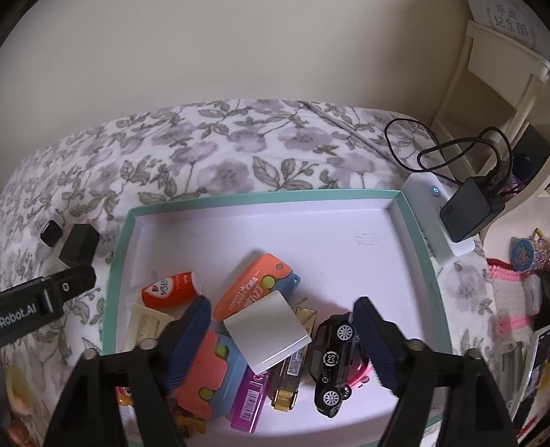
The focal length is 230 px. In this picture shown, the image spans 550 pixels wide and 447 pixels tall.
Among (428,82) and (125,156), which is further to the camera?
(428,82)

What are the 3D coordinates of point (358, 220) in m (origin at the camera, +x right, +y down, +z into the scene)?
(0.088, -0.003, 0.226)

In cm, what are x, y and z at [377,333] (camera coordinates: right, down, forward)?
(4.1, 4.3, 7.6)

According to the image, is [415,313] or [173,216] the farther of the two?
[173,216]

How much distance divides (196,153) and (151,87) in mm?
241

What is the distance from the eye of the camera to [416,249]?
0.623ft

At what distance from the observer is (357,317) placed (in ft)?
0.318

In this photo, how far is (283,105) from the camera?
1.183ft

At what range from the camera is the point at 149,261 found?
0.202m

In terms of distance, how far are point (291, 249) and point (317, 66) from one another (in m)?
0.349

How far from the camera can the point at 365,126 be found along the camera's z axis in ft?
1.094

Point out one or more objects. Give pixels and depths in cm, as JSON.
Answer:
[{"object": "teal-rimmed white cardboard box", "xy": [408, 215], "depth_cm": 20.4}, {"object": "tray", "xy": [260, 195], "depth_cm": 21.2}]

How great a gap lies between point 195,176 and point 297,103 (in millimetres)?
231

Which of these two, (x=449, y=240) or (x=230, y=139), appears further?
(x=230, y=139)

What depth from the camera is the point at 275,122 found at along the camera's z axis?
0.328 meters

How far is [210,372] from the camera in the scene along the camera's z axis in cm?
13.2

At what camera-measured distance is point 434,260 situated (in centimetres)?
20.3

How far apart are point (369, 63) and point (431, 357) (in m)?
0.460
